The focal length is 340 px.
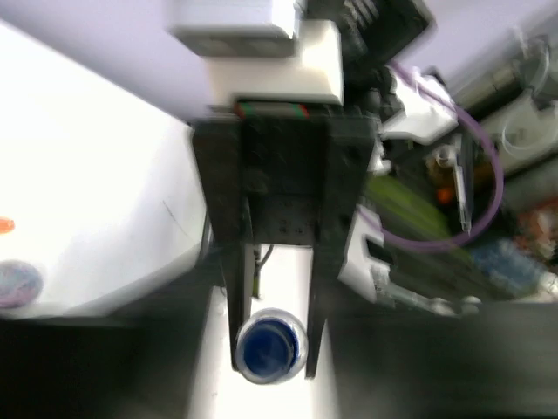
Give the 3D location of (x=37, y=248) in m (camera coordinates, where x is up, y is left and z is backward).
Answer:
(-0.047, 0.318, -0.447)

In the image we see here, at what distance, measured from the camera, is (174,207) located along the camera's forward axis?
0.62 metres

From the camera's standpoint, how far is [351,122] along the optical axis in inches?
5.75

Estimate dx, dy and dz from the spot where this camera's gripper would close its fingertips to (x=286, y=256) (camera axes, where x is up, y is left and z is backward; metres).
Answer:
(-0.079, -0.022, -0.610)

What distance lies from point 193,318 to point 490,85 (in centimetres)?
83.0

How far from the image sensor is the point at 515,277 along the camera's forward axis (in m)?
2.88

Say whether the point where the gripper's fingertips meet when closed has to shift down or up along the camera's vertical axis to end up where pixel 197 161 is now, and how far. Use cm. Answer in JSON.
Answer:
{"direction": "up", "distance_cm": 3.9}

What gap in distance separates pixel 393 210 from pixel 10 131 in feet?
7.89

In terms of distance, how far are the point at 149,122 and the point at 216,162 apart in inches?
23.28

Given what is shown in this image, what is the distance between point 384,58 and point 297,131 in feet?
0.31

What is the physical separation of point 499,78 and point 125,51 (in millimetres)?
740

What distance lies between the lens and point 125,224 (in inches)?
21.44

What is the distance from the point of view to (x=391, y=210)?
2526 millimetres

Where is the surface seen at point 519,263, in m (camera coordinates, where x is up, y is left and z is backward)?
(-0.422, -2.008, -2.833)

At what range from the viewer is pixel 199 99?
0.74m

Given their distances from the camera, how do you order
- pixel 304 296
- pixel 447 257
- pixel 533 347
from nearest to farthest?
pixel 533 347 → pixel 304 296 → pixel 447 257

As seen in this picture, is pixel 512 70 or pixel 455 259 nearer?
pixel 512 70

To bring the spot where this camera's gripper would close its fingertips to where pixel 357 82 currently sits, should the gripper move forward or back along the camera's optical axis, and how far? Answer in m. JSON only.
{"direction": "forward", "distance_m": 0.068}

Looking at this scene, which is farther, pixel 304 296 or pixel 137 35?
pixel 137 35

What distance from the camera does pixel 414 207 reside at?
2.87 meters

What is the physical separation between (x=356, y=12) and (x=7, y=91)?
567mm

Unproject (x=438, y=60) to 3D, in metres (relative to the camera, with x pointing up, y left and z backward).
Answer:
(0.310, -0.325, -0.693)

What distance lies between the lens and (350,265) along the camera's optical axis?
0.85 m

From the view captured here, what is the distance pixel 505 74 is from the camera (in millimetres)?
671

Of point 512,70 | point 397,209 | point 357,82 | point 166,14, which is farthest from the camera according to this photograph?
point 397,209

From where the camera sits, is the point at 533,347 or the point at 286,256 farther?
the point at 286,256

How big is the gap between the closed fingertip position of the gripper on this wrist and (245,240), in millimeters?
21
